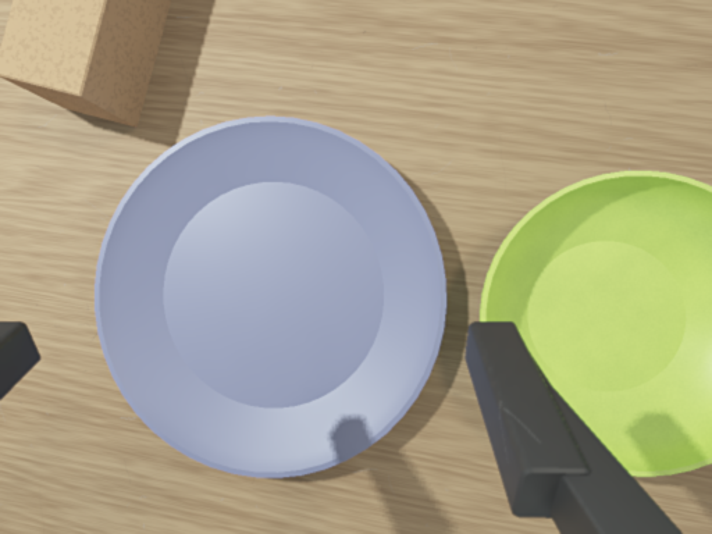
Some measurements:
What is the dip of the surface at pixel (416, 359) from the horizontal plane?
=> 28°.
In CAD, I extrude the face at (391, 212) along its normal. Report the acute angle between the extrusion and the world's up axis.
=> 25°.
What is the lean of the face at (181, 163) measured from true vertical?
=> 62°.
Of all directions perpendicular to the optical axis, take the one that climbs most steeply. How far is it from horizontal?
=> 6°.
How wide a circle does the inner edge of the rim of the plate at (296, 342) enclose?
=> 0.17 metres.
